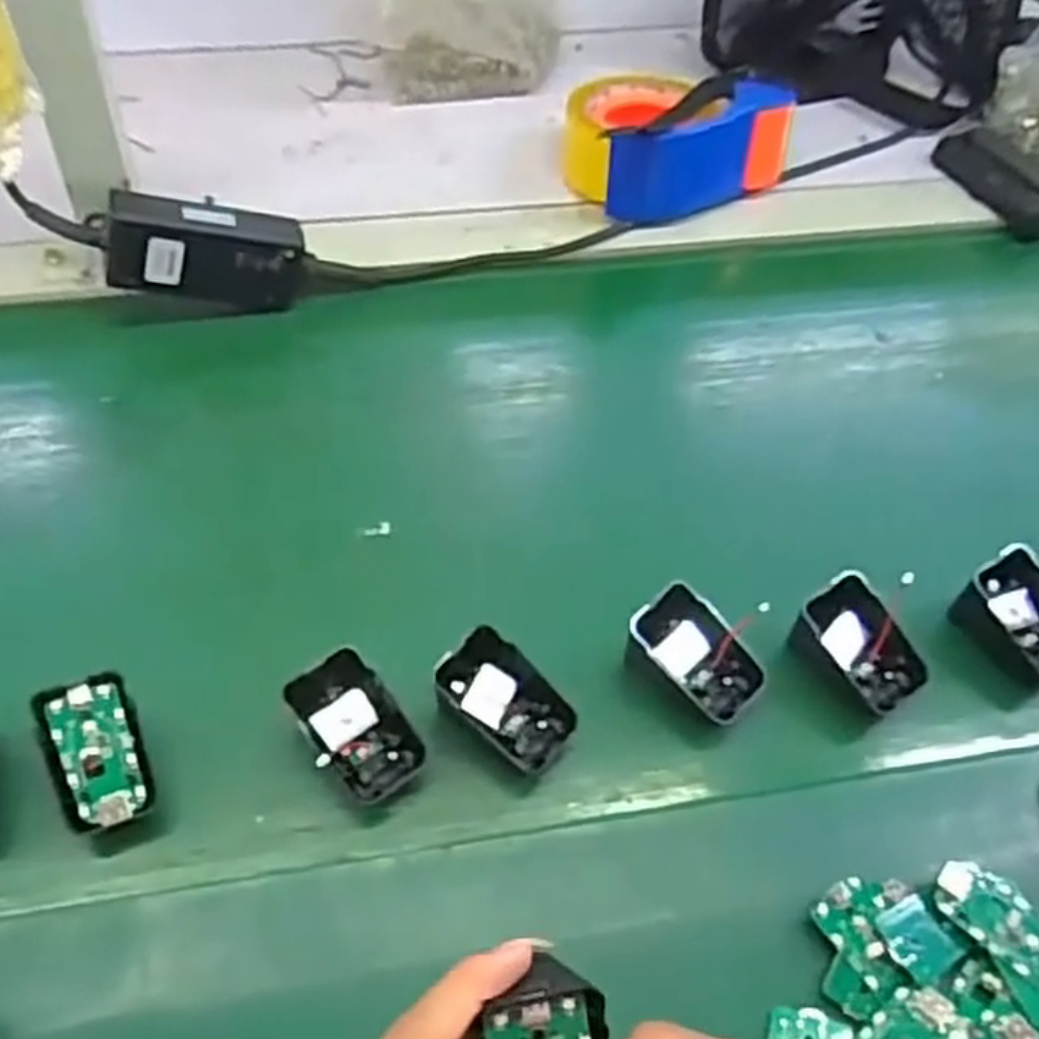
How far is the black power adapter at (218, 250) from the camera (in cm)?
63.1
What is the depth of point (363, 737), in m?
0.463
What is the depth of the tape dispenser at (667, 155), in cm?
73.7
